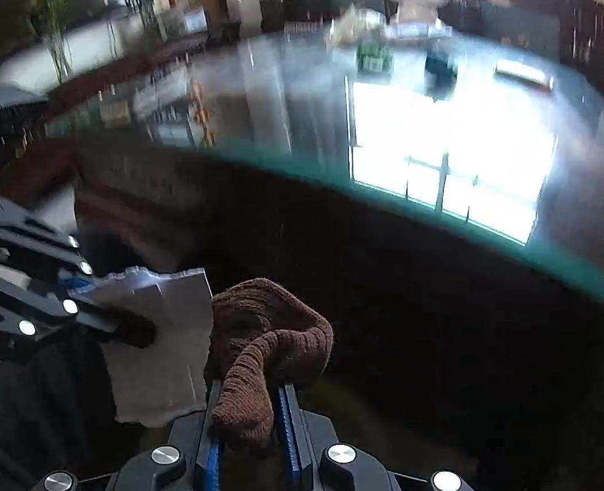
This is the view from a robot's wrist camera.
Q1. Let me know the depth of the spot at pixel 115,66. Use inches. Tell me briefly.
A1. Roughly 55.5 inches from the viewpoint.

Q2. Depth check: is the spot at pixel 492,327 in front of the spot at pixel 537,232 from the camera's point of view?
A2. no

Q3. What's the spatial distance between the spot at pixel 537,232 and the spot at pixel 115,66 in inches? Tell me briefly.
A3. approx 72.6 inches

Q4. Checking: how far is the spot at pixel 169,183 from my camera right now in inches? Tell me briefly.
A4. 14.8 inches or so.

